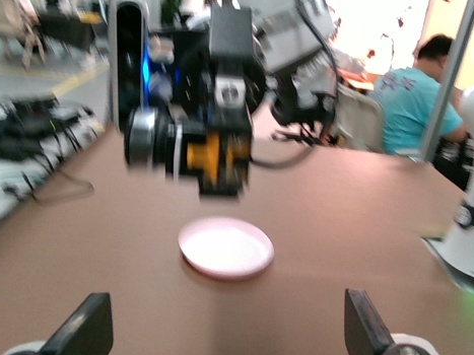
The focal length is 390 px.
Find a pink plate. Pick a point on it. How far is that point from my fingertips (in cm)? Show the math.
Where the fingertips would meet: at (230, 298), depth ≈ 16.4 cm
Pink plate: at (226, 247), depth ≈ 79.4 cm
Ahead = object depth − fingertip depth = 79.4 − 16.4 = 63.0 cm
Right of the fingertips ≈ -4.6 cm
Down from the fingertips ≈ 13.7 cm
Total distance = √(ahead² + right² + down²) = √(63.0² + (-4.6)² + 13.7²) = 64.6 cm
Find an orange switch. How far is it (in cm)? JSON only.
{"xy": [194, 154], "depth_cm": 34.7}
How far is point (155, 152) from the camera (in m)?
0.354
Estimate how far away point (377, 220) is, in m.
1.028
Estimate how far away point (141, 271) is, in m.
0.714
